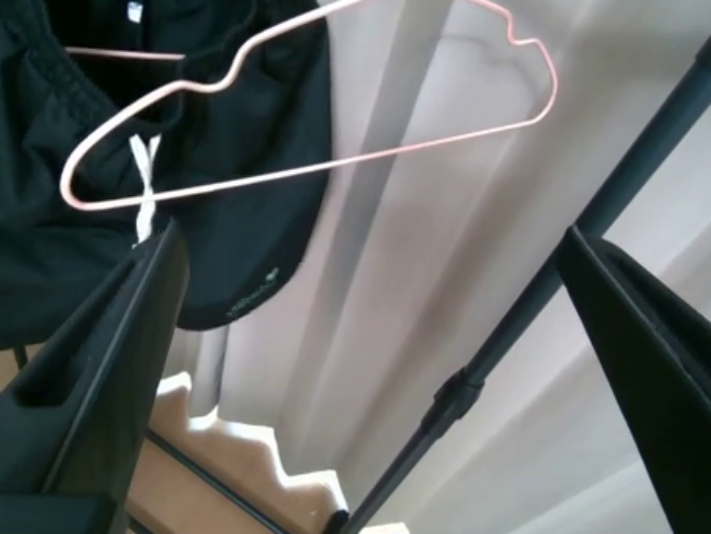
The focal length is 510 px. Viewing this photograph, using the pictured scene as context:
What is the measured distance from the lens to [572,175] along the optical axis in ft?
1.60

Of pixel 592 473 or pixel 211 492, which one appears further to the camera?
pixel 211 492

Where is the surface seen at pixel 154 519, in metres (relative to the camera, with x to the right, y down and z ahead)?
(-0.426, 0.535, 1.044)

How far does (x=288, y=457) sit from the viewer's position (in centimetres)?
114.1

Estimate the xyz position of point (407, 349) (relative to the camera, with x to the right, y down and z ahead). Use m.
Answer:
(0.084, 0.134, 0.822)

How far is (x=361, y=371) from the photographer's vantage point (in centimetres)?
87.4

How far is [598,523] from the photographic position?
0.79m

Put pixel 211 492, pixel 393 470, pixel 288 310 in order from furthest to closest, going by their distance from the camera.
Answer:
1. pixel 211 492
2. pixel 288 310
3. pixel 393 470

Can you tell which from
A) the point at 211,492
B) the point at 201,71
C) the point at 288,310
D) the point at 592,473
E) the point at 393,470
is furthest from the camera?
the point at 211,492

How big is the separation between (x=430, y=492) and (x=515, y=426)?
1.063 feet

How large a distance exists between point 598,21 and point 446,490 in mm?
864

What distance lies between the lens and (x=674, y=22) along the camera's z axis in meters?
0.39

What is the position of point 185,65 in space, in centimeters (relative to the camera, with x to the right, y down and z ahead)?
(-14.6, -17.4, 42.9)

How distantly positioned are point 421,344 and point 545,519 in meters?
0.33

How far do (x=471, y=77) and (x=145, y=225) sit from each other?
1.112 feet

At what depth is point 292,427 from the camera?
1.07 meters

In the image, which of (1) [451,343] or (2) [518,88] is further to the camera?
(1) [451,343]

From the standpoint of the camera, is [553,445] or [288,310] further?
[288,310]

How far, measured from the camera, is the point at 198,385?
1110 mm

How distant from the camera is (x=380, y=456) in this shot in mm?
961

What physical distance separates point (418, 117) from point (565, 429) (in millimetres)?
474

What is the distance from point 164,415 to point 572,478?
921mm

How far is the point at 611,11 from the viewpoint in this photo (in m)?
0.41
